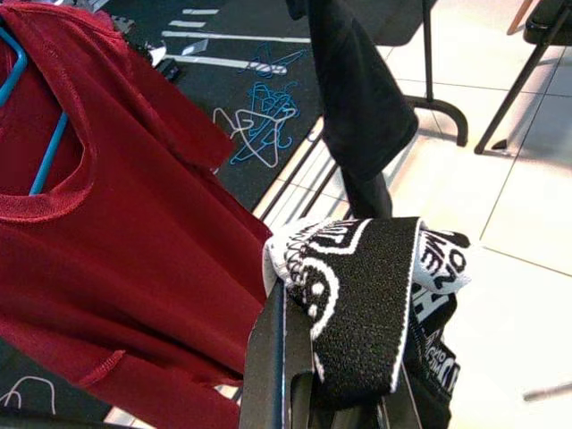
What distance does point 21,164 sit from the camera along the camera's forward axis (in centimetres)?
27.8

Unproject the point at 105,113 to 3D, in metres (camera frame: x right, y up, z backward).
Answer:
(-0.177, 0.096, -0.342)

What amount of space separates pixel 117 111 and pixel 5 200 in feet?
0.464

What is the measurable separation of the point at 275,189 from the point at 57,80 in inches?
37.01

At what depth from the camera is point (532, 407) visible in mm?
709

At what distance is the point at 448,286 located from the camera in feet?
0.287

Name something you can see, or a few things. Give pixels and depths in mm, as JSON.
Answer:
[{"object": "waistband", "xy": [358, 304], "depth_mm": 70}]

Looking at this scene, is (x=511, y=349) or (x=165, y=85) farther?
(x=511, y=349)

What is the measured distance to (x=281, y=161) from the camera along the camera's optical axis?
1.298m

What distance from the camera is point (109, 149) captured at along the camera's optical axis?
340 mm

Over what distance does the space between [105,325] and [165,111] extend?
252 millimetres

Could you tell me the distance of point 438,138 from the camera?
3.764 feet

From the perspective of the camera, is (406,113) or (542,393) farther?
(542,393)

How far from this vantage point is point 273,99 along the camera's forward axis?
1.526 m

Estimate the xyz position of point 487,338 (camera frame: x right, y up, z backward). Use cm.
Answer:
(44.0, -27.7, -80.0)

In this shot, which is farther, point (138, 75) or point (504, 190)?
point (504, 190)

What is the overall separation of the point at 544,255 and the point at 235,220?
2.550 ft

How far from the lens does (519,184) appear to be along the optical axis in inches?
38.58
